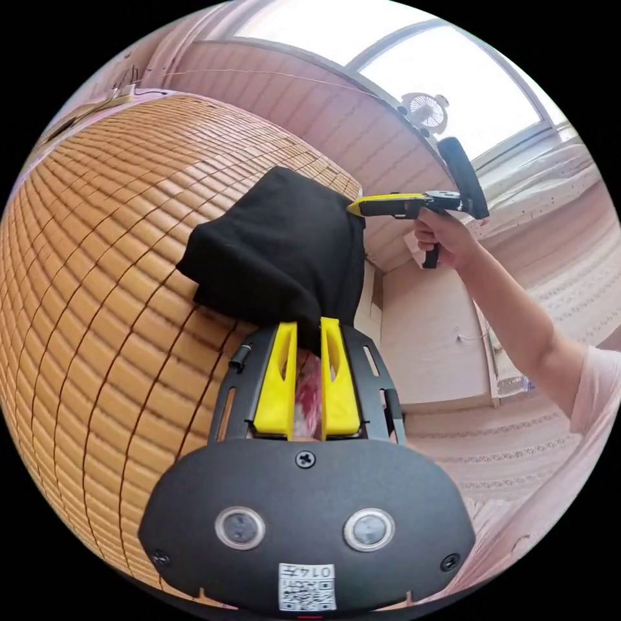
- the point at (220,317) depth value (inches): 6.9
